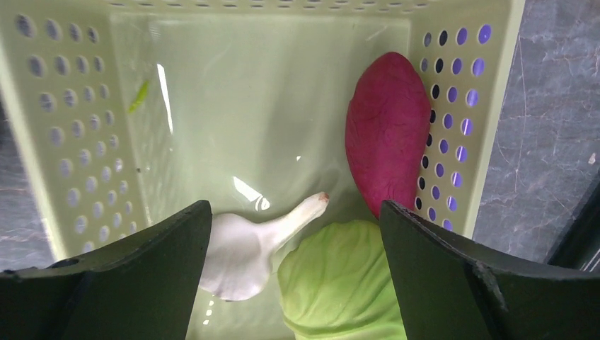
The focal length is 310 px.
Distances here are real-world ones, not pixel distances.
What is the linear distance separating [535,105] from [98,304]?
11.74 inches

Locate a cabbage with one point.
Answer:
(339, 276)

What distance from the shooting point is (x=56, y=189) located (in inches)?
5.26

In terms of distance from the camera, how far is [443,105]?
0.18 meters

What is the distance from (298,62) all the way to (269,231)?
0.12m

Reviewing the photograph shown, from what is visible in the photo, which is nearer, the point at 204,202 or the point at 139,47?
the point at 204,202

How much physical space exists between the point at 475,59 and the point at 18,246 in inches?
12.62

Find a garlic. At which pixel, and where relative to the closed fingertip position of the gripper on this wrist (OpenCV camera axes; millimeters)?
[237,251], offset (-41, 39, 63)

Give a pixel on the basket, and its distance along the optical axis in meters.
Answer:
(71, 127), 0.145 meters

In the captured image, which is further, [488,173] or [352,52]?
[488,173]

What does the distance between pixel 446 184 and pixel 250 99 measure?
0.442ft

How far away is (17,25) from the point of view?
4.59 inches

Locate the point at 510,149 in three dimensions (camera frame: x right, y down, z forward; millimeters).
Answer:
(174, -17, 249)

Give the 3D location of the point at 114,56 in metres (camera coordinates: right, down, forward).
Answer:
(-0.110, -0.068, 0.181)

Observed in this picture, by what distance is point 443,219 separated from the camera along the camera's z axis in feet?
0.60

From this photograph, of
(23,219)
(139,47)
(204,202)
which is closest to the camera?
(204,202)

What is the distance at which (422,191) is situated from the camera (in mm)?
202

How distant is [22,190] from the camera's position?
209 millimetres

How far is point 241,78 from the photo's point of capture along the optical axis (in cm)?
20.2

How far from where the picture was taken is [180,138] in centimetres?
21.0
